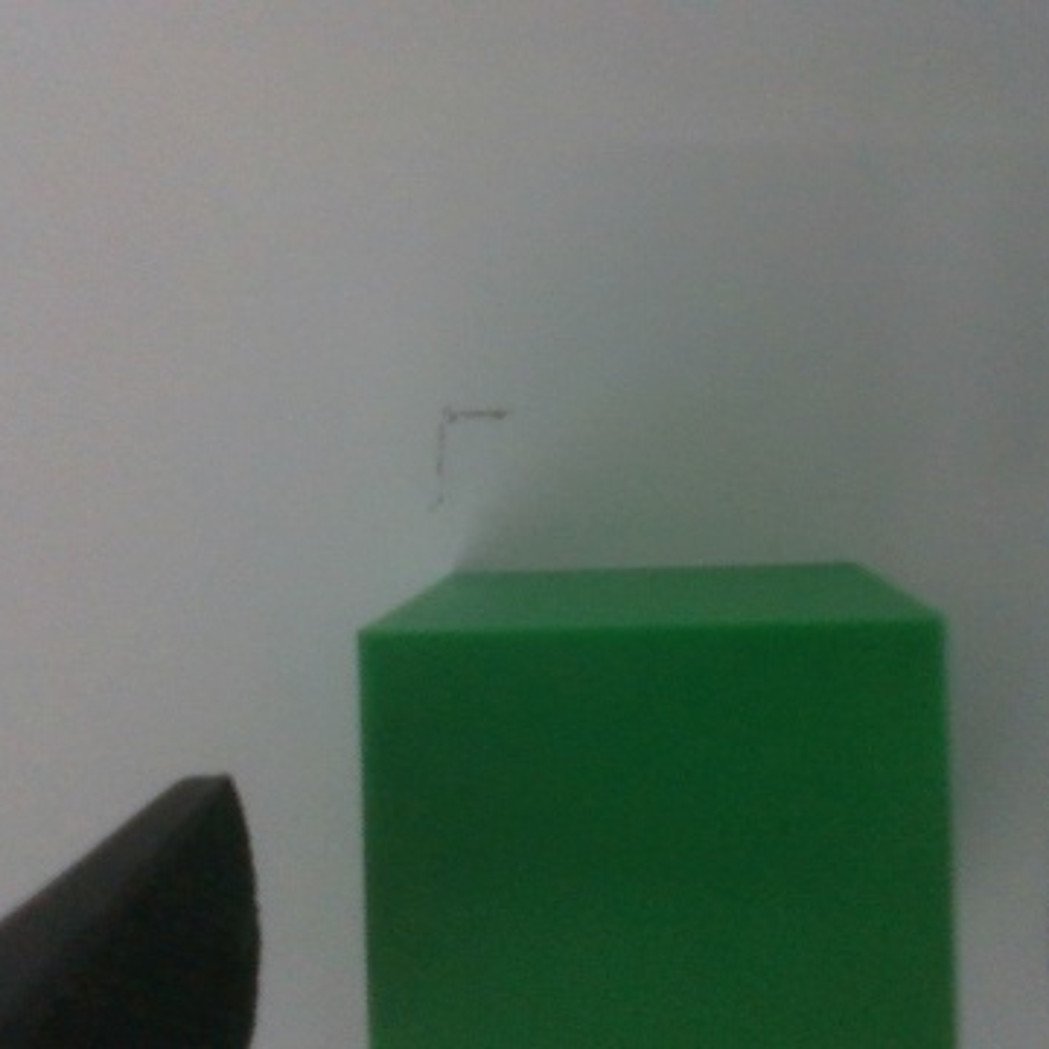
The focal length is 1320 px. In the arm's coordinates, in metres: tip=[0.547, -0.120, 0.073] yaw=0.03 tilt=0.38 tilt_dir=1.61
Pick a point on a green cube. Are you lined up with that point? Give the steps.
Green cube: pixel (659, 875)
Spot straight below the gripper: (679, 848)
Gap right in the image: about -0.002 m
Gap up in the image: about 0.002 m
Image right, in the arm's axes = (cos(yaw), sin(yaw)) = (cos(0.03), sin(0.03)) = (1.000, 0.030)
Image up, in the arm's axes = (-sin(yaw), cos(yaw)) = (-0.030, 1.000)
Move = gap right * image right + gap up * image up = -0.002 * (1.000, 0.030) + 0.002 * (-0.030, 1.000) = (-0.002, 0.002) m
Goal = tip + move = (0.547, -0.120) + (-0.002, 0.002) = (0.545, -0.118) m
Length of the move = sqrt((-0.002)^2 + 0.002^2) = 0.003 m
Lined up (within 0.02 m)? 0.003 < 0.02, so yes
